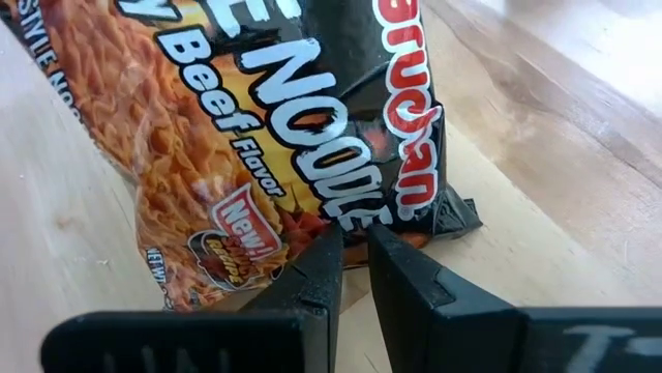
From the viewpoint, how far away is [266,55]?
7.4cm

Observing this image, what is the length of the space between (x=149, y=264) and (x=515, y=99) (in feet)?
0.504

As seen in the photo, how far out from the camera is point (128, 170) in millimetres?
99

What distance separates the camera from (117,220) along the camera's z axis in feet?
0.498

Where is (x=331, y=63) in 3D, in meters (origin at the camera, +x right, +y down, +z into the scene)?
(0.001, -0.028, 0.076)

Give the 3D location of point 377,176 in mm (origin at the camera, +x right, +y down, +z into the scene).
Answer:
(14, -3, 96)

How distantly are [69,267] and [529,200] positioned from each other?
0.193 m

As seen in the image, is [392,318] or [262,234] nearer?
[392,318]

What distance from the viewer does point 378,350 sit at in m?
0.118

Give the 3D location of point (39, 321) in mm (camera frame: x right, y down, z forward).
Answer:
(-122, 57, 142)

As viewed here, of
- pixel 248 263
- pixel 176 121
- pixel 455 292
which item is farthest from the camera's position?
pixel 248 263

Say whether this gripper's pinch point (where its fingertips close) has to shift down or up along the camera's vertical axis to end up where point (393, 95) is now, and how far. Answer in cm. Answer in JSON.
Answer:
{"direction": "up", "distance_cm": 4.1}

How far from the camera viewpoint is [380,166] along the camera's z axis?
0.094m

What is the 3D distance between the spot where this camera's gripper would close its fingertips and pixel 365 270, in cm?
2.2

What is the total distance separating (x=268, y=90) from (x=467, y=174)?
3.50 inches

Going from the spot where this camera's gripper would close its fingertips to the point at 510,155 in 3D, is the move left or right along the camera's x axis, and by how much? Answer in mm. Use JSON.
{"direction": "right", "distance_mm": 61}

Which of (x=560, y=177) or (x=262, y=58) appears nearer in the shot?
(x=262, y=58)

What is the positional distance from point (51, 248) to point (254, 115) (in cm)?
13.7

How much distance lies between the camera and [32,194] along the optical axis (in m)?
0.164

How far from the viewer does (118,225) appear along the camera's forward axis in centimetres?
15.1

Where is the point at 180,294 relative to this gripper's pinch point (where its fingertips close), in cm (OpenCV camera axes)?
(-6.2, 1.9, 0.8)

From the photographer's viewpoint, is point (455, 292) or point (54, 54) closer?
point (455, 292)

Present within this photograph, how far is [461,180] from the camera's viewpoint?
13.3cm

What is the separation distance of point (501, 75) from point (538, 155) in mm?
39

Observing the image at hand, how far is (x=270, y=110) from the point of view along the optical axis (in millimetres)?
82

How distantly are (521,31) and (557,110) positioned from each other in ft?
0.135

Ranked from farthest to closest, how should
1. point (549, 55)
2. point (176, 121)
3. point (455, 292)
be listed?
point (549, 55), point (176, 121), point (455, 292)
